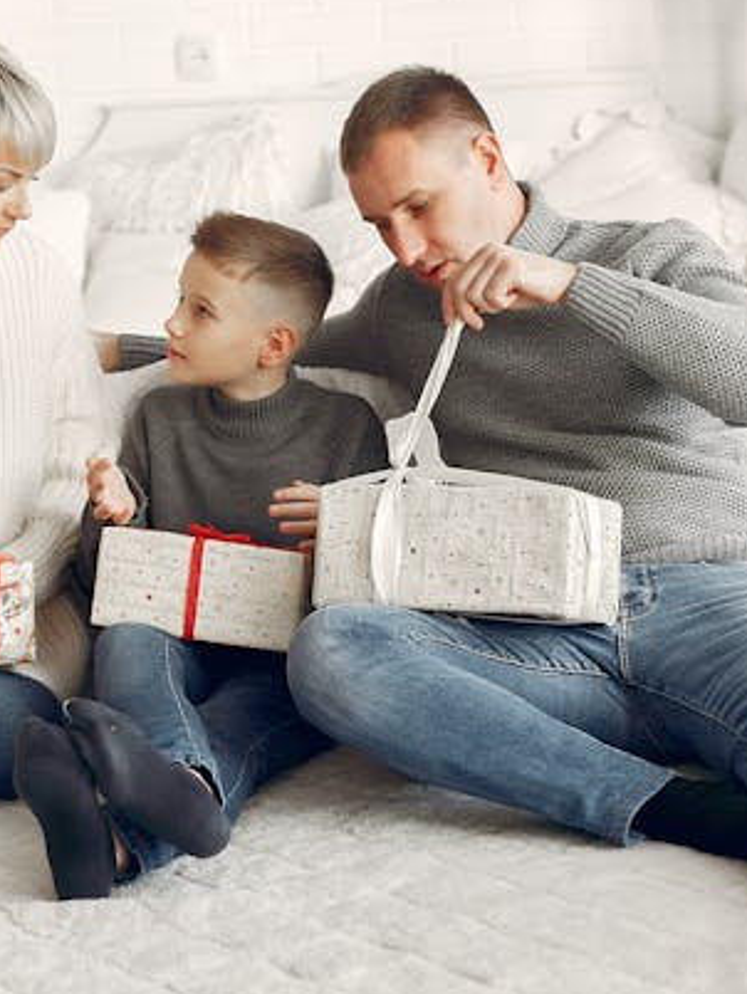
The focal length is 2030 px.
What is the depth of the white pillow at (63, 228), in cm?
367.8
